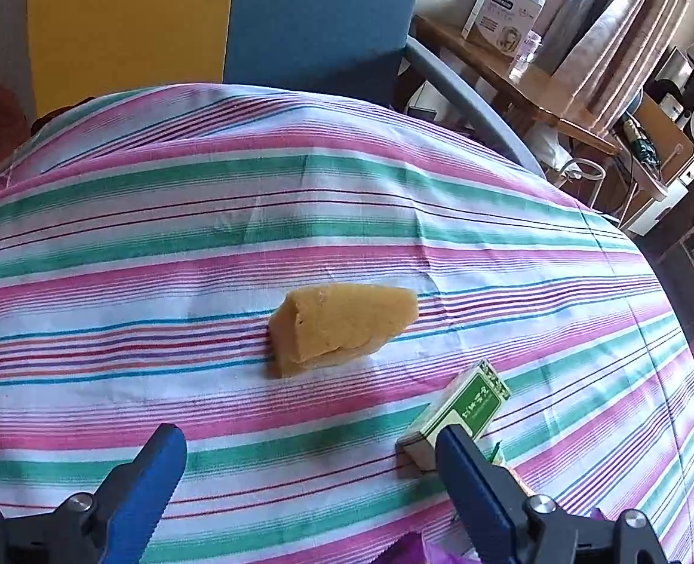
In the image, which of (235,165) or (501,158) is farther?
(501,158)

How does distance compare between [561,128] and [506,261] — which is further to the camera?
[561,128]

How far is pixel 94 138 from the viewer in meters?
0.219

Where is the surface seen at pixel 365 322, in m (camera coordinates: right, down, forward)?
(0.009, 0.019, 0.174)

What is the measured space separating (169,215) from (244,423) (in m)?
0.136

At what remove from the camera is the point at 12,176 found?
0.211m

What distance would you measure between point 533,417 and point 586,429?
0.072m

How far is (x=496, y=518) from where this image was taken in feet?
0.229

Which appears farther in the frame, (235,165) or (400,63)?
(400,63)

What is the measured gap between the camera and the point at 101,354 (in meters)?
0.166

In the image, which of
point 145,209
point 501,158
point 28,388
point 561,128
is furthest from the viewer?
point 561,128

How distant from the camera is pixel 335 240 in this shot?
245 mm

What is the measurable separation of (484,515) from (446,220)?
25.8cm

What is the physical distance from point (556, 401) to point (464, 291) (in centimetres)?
12.0

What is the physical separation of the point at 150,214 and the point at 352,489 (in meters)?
0.204

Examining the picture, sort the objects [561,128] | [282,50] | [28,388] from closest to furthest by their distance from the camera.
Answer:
[28,388], [282,50], [561,128]

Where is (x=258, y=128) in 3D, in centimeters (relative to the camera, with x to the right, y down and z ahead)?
(-5.8, -10.8, 23.4)

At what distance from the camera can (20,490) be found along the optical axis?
0.108 meters

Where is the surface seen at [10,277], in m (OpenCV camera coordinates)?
(-0.217, -0.011, 0.165)

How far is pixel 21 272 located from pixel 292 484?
0.217m

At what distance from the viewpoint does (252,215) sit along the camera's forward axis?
8.90 inches

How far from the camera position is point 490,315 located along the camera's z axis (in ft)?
0.893

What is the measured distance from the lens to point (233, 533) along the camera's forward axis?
5.59 inches
